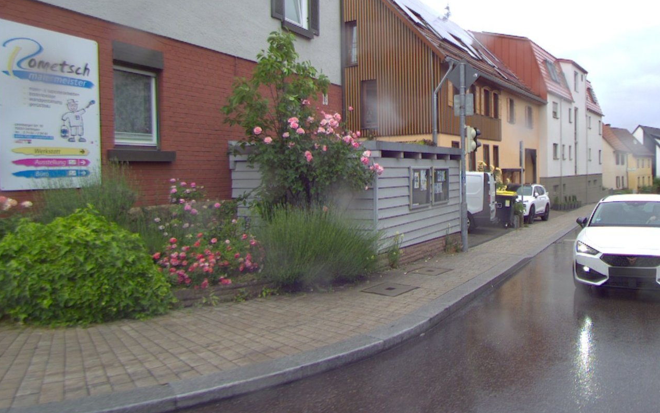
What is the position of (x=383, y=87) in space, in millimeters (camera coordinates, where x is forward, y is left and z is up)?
(21578, -2325, 4889)

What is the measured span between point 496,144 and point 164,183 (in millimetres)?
21617

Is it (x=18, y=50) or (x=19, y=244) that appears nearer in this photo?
(x=19, y=244)

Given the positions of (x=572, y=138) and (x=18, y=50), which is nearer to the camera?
(x=18, y=50)

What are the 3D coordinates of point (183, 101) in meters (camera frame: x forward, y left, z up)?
(9.17, 2.49, 1.75)

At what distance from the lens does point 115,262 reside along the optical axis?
5.57m

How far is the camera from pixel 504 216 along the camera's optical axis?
18.1 metres

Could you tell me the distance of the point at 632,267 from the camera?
6969 millimetres

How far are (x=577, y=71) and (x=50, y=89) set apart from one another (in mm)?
43029

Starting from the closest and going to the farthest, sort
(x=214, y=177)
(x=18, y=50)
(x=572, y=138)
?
(x=18, y=50) → (x=214, y=177) → (x=572, y=138)

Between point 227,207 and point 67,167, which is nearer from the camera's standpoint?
point 67,167

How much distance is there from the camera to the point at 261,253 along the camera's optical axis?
23.0ft

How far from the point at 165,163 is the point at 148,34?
200 cm

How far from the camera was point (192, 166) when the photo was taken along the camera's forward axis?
9.40 metres

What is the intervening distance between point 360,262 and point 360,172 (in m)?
1.51

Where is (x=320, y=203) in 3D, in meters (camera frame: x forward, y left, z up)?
(8.15, 0.13, 0.05)

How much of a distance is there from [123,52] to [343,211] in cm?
410

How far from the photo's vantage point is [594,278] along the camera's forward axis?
7184 mm

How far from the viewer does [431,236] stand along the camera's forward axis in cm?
1102

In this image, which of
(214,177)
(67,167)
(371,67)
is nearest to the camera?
(67,167)

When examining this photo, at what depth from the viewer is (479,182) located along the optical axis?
15977 millimetres

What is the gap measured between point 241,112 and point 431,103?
12.7 meters

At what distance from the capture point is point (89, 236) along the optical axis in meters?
5.63
